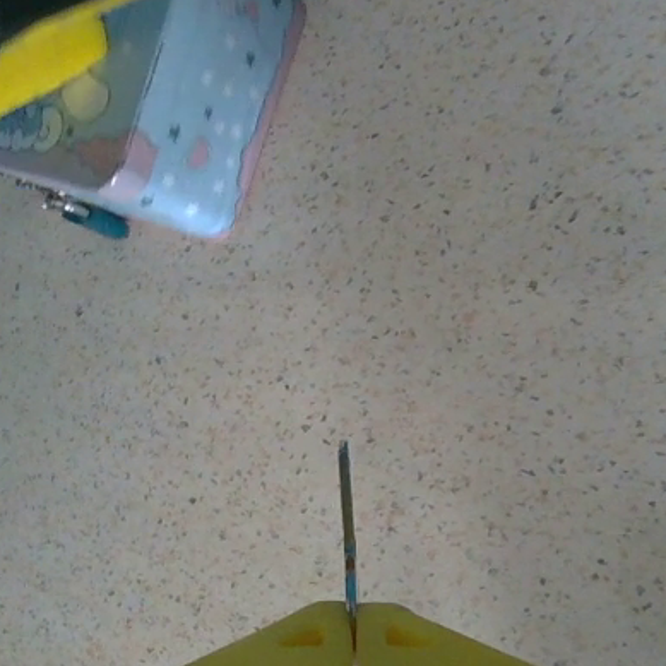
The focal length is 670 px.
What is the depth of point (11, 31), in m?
0.154
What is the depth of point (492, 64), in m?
0.267
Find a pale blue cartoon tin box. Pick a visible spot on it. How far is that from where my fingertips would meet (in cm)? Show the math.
Where the fingertips would meet: at (356, 637), depth ~ 9.3 cm
Pale blue cartoon tin box: at (151, 137), depth ~ 26.7 cm
Forward = object depth - fingertip depth = 26.7 - 9.3 = 17.4 cm
Right of the fingertips ~ -7.9 cm
Down from the fingertips ~ -13.5 cm
Distance = sqrt(forward**2 + right**2 + down**2) = sqrt(17.4**2 + (-7.9)**2 + (-13.5)**2) = 23.4 cm
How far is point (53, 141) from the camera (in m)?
0.284
